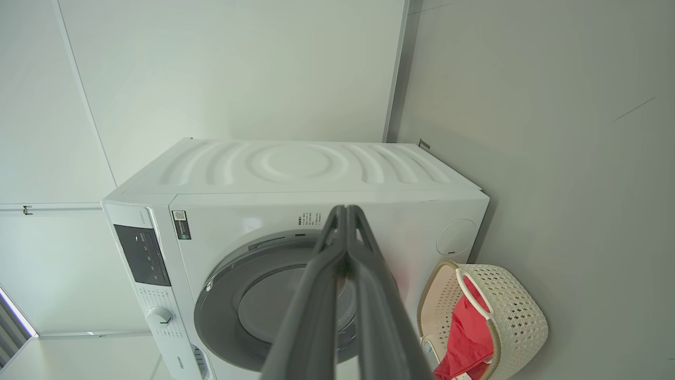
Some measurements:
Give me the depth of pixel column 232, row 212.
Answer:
52.1 cm
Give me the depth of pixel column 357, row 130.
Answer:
113.4 cm
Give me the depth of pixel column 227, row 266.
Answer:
52.5 cm
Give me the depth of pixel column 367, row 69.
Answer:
102.0 cm
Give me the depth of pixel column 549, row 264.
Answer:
47.4 cm
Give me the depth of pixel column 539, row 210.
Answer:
50.2 cm
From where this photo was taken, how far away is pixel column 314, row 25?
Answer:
92.1 cm
